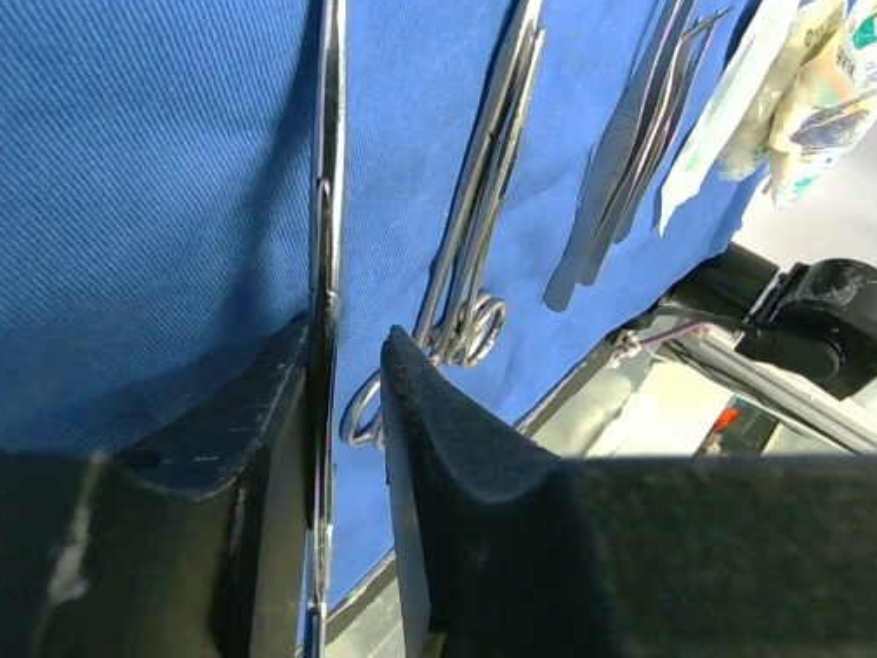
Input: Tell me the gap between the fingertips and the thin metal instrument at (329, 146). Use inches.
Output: The gap is 2.1 in.
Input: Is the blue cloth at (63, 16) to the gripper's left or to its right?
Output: My answer: left.
